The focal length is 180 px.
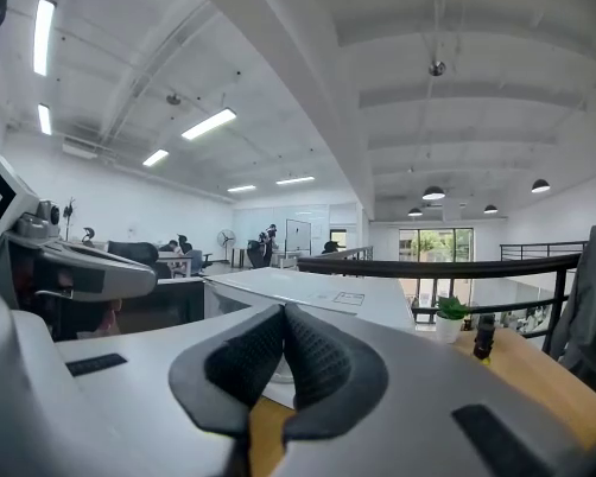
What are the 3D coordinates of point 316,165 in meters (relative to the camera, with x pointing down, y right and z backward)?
(-2.649, 0.702, -6.215)

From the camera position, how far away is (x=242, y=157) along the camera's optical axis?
5.615 m

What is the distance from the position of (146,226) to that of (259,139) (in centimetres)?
480.9

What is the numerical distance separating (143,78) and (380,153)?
6121 millimetres

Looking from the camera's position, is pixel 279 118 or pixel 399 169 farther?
pixel 399 169

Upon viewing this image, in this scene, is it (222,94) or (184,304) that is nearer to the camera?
(184,304)

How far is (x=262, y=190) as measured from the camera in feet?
23.732

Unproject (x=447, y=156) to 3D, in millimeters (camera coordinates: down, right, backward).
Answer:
(-2351, 4610, -4310)

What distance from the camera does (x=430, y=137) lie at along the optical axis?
376.8 centimetres

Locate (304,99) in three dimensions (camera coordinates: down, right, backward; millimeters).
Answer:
(-1092, 70, -1171)

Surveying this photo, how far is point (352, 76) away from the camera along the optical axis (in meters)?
2.372

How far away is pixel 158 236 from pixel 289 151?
213.24 inches

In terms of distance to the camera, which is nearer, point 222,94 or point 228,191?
point 222,94

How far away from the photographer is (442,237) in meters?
6.502

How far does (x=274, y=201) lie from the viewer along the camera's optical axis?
713.0 cm

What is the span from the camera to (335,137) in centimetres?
174.7

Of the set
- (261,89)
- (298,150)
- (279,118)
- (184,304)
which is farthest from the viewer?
(298,150)

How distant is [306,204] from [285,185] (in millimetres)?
1209

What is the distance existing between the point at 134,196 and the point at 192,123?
3.331m

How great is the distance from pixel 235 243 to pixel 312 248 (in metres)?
3.321

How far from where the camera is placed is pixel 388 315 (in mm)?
273

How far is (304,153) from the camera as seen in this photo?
5.343 m

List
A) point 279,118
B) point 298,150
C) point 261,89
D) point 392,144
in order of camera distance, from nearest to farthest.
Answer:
point 261,89 < point 279,118 < point 392,144 < point 298,150
